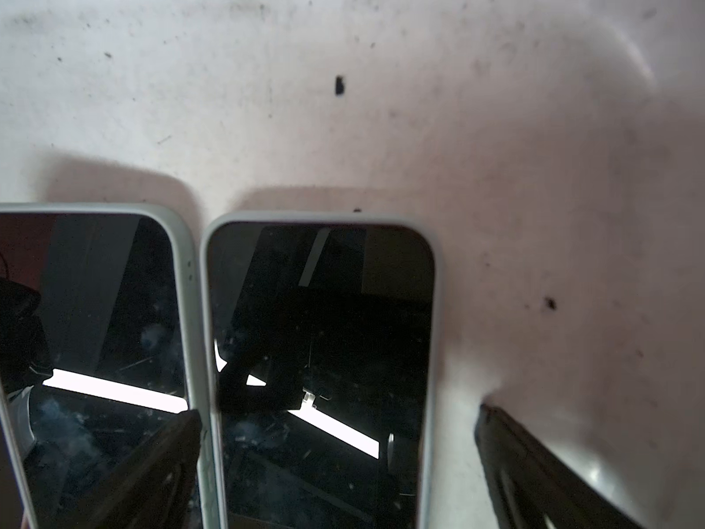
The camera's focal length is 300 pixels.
> distance camera the spot at [354, 374]
A. 3.9 inches
B. 2.8 inches
A.
> Find the real distance, not the image one, between the spot at [598, 209] and the pale-cased black phone at [319, 321].
A. 1.2 inches
B. 3.3 inches
C. 0.7 inches
D. 1.9 inches
B.
> Tell me the distance between the spot at [354, 374] and the spot at [290, 304].
A. 3.9 inches
B. 2.2 inches
C. 1.2 inches
C.
> Quick sanity check: the pale-cased black phone at [319, 321] more than 1.6 inches out from the camera?
A. Yes
B. No
A.
